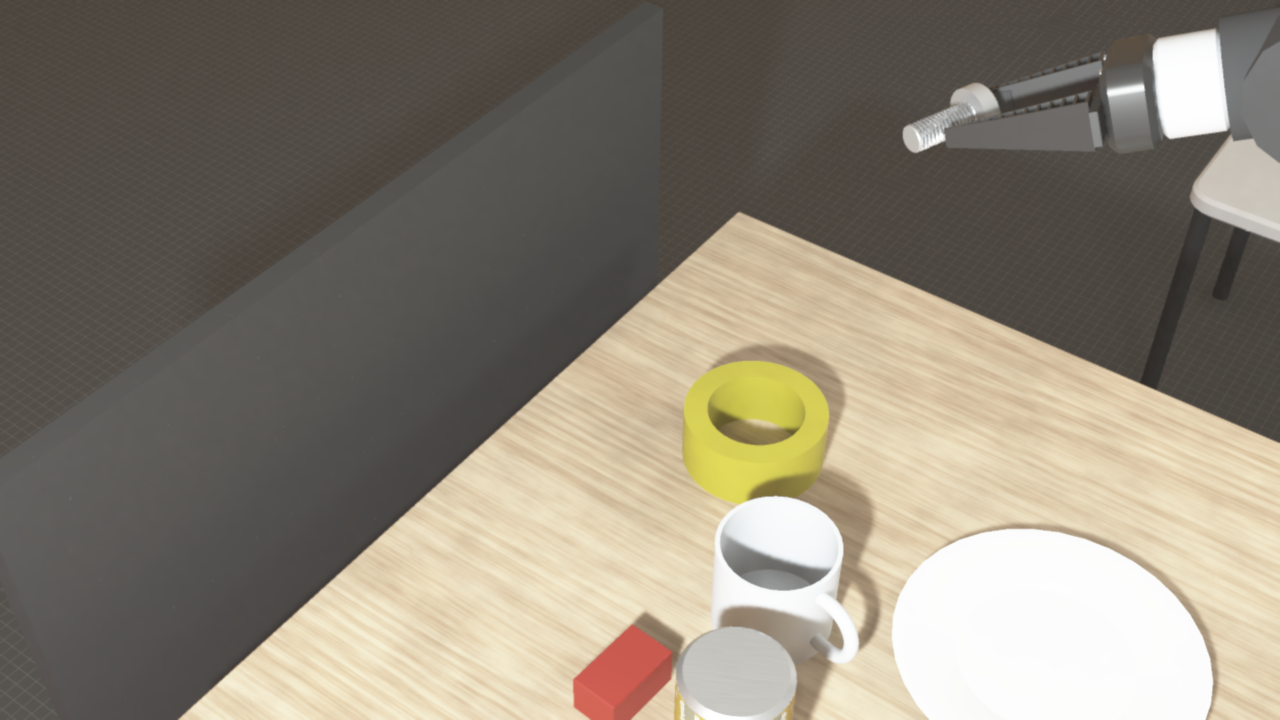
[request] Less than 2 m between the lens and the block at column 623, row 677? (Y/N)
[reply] Y
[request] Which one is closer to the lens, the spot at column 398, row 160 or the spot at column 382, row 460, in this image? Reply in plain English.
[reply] Comparing the spot at column 398, row 160 and the spot at column 382, row 460, the smaller distance from the camera belongs to the spot at column 382, row 460.
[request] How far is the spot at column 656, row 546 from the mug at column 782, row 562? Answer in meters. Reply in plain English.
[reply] A string stretched from the spot at column 656, row 546 to the mug at column 782, row 562 would measure 0.10 m.
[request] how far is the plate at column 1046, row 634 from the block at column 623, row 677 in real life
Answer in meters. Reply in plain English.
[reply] Going straight from the block at column 623, row 677 to the plate at column 1046, row 634 covers 0.31 m.
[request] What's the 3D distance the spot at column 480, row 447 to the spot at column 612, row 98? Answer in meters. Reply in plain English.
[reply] The distance separating the spot at column 480, row 447 and the spot at column 612, row 98 is roughly 0.35 m.
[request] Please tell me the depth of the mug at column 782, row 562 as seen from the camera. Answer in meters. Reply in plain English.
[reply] The picture puts the mug at column 782, row 562 at a depth of 1.13 m.
